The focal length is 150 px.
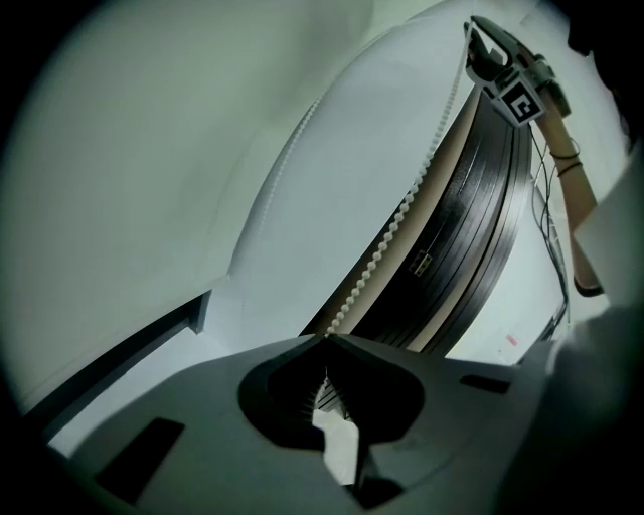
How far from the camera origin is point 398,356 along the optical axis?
0.060 metres

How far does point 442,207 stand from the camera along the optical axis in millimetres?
303

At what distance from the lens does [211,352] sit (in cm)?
41.6

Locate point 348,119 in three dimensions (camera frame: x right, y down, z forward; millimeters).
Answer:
(48, -257, 219)

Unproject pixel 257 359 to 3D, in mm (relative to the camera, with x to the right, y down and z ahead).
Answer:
(-31, 48, 61)

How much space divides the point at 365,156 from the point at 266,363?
30.9cm

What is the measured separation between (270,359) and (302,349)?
0.021 m

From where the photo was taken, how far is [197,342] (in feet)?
1.331

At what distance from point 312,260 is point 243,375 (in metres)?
0.269

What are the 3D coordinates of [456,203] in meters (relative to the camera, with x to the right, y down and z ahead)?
(0.333, -0.138, 0.294)

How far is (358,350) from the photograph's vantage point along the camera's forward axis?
73 millimetres

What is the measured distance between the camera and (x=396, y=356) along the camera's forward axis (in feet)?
0.200

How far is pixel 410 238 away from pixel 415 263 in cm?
6.5

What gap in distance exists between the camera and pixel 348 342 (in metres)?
0.085

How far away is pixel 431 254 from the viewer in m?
0.338

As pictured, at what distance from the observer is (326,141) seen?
0.776ft
